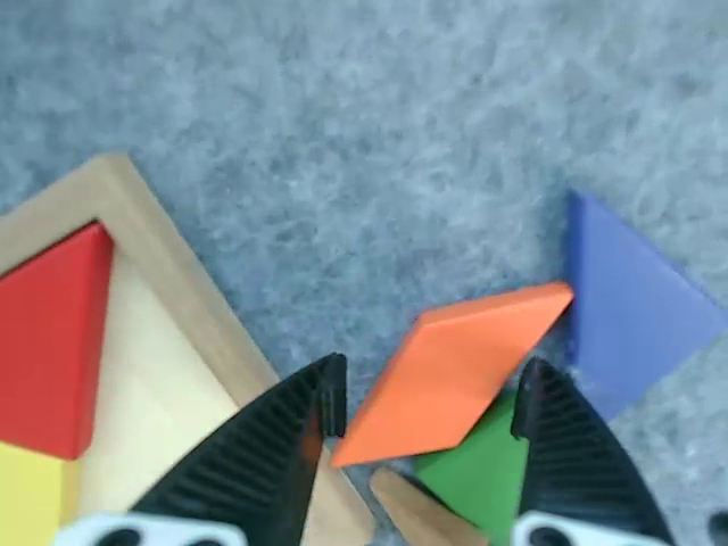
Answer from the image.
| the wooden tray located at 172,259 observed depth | 4.6 in |
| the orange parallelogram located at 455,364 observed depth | 4.8 in |
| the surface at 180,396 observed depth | 5.4 in |
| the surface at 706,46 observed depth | 4.0 in |
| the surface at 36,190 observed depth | 4.8 in |
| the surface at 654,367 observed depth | 4.8 in |
